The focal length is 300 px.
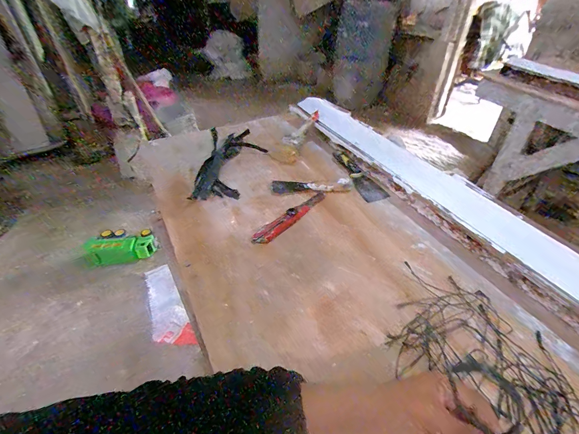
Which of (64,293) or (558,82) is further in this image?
(64,293)

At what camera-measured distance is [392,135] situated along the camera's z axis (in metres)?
2.669

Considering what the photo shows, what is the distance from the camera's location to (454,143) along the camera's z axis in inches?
95.42

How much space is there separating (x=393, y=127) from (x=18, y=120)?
2.721m

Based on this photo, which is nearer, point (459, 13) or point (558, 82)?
point (558, 82)

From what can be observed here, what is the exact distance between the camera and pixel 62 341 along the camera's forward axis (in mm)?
1206

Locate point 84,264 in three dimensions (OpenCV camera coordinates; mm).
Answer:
(-976, 227, 1449)

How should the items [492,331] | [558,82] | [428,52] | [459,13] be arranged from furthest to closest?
[428,52] → [459,13] → [558,82] → [492,331]

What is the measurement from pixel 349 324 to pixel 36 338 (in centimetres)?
137.5

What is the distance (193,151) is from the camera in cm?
79.3

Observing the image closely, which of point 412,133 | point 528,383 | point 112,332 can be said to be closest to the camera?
point 528,383

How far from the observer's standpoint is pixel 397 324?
17.11 inches

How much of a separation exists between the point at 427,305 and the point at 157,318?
118.5 centimetres

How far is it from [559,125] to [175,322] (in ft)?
5.541

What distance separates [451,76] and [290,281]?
2.541 m

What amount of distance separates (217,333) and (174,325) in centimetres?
98.9

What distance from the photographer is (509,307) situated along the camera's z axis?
0.453 meters

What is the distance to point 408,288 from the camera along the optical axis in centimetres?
47.6

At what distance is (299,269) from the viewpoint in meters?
0.503

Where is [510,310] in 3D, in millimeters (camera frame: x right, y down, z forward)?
(327, 138, 450)

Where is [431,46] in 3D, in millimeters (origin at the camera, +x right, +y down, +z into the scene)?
(1095, -1316, 2347)

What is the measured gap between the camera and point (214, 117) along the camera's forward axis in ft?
2.447

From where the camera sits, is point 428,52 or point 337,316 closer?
point 337,316
